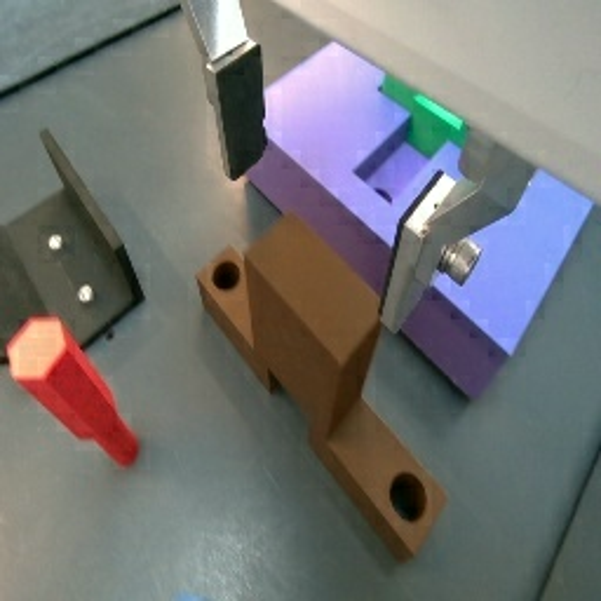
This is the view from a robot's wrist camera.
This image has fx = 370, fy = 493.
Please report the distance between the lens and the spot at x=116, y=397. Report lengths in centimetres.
About 24.0 cm
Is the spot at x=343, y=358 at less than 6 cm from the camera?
No
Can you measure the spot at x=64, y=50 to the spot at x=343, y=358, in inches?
About 17.0 in
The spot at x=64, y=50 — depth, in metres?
About 0.397 m
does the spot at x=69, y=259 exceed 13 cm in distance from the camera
Yes
